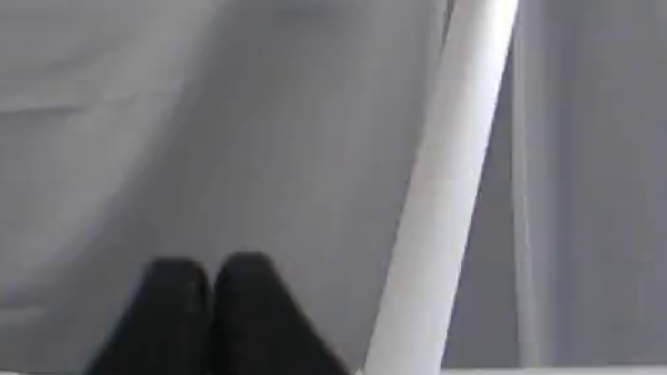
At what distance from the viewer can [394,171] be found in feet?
4.746

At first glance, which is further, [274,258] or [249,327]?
[274,258]

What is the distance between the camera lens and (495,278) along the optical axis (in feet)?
4.864

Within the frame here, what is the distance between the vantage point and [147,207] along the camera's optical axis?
1447 mm

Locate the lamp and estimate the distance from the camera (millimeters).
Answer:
(468,106), 487 millimeters

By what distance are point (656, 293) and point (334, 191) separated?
1.376ft

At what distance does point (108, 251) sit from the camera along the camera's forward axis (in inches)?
57.25

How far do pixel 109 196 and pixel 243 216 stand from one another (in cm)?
17.3

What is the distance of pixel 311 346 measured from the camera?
9.7cm

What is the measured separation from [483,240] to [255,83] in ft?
1.131

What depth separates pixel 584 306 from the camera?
1.501m

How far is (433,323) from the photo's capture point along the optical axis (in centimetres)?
53.3

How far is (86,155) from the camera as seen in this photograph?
1432 mm

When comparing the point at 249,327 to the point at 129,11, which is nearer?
the point at 249,327

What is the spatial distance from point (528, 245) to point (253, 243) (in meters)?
0.343

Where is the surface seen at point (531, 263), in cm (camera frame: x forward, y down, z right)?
(148.6, 9.2, 24.4)

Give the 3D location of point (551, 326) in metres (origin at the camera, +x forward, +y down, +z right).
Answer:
(1.499, 0.170, 0.268)
